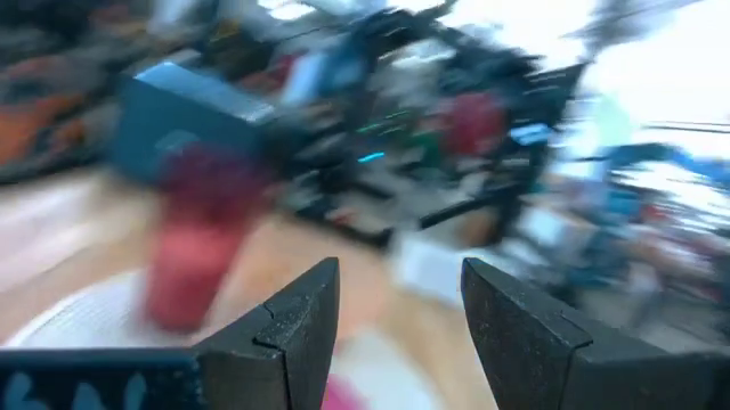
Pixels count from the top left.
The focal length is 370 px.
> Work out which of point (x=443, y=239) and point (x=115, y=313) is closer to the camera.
point (x=115, y=313)
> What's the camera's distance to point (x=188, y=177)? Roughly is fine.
roughly 28 cm
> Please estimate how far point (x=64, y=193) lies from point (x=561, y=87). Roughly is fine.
roughly 68 cm
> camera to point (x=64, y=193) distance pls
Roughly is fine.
roughly 45 cm
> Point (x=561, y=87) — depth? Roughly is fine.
roughly 53 cm
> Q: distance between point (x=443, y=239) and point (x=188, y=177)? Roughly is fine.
roughly 61 cm
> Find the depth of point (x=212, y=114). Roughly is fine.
roughly 54 cm
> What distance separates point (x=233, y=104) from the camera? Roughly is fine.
roughly 55 cm
